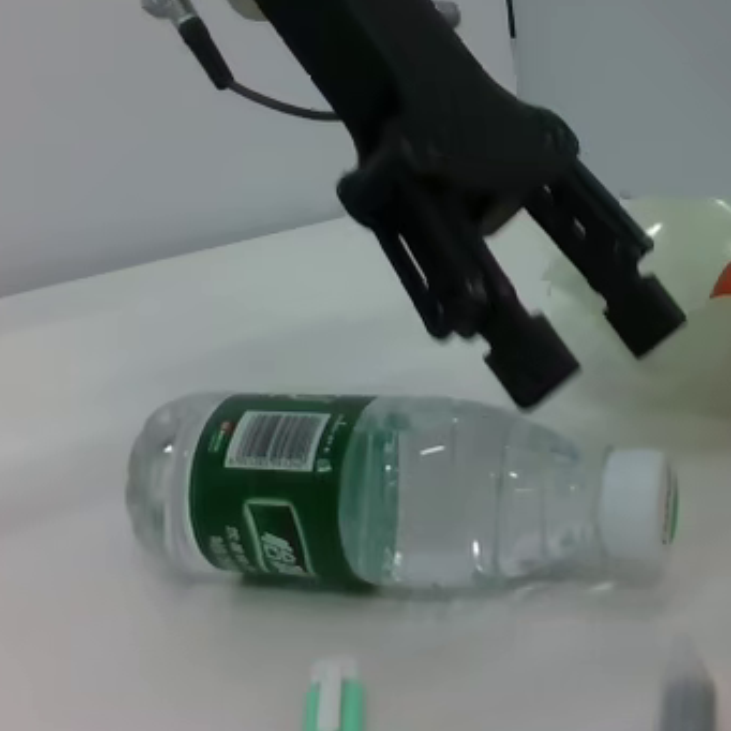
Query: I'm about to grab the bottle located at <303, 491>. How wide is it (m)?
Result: Roughly 0.058 m
